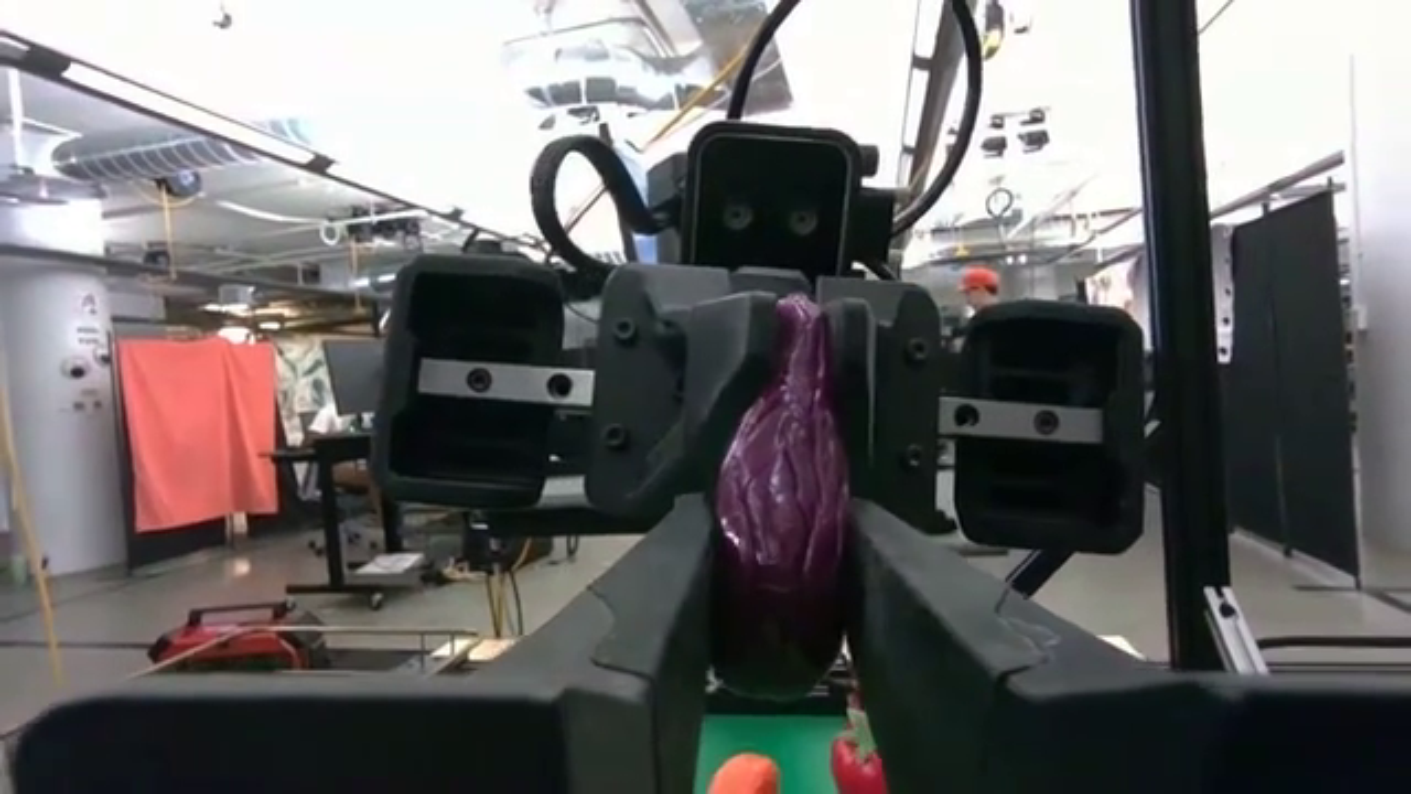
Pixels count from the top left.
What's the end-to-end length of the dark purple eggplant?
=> Around 2.2 in, longest side.
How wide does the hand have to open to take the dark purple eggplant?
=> Looks like 0.7 in.
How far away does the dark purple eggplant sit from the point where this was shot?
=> Maybe 3.7 in.
